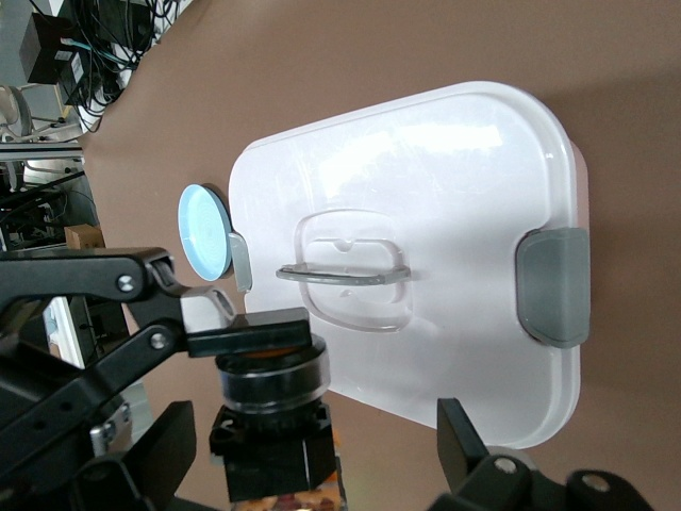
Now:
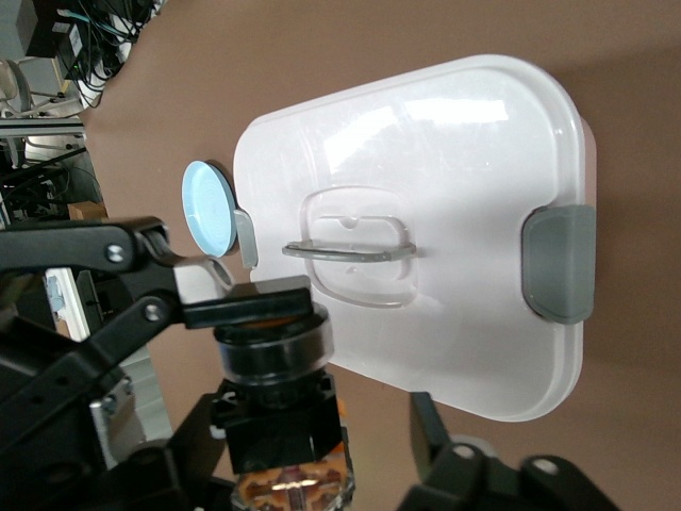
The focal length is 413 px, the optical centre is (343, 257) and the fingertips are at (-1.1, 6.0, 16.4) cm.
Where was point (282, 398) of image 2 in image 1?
[280, 426]
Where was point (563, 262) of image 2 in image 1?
[558, 285]
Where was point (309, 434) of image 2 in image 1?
[304, 463]
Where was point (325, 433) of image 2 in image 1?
[319, 462]
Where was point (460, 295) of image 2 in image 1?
[455, 318]
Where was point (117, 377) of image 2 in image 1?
[117, 403]
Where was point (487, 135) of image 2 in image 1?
[479, 159]
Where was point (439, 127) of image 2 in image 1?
[432, 151]
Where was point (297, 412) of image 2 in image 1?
[294, 441]
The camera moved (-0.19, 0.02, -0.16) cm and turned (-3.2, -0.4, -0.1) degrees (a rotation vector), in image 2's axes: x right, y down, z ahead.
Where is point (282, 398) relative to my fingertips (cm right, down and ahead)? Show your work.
In image 1: (280, 426)
Lens distortion: small
Corrected for the turn = (280, 426) rotated by (3.2, 0.4, 0.1) degrees = (284, 399)
Disparity in x = 284 - 282 = 2 px, too small to triangulate
Estimated depth: about 14.7 cm
Right of the camera = (x - centre x) * depth / focal length = (282 - 343) * 14.7 / 413 = -2.2 cm
Down from the camera = (y - centre y) * depth / focal length = (398 - 257) * 14.7 / 413 = 5.0 cm
Offset = (right, down, depth) - fingertips = (-2.2, 5.0, 14.7) - (-1.1, 6.0, 16.4) = (-1.1, -1.0, -1.7) cm
Between the fingers? maybe
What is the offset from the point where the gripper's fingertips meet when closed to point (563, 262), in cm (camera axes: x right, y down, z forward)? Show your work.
In image 1: (558, 285)
Lens distortion: small
Corrected for the turn = (558, 285) rotated by (3.2, 0.4, 0.1) degrees = (561, 262)
Disparity in x = 561 - 563 = -2 px, too small to triangulate
Estimated depth: about 21.3 cm
Right of the camera: about 11.5 cm
Down from the camera: about 0.3 cm
Offset = (right, down, depth) - fingertips = (11.5, 0.3, 21.3) - (-1.1, 6.0, 16.4) = (12.6, -5.7, 4.9) cm
Between the fingers? no
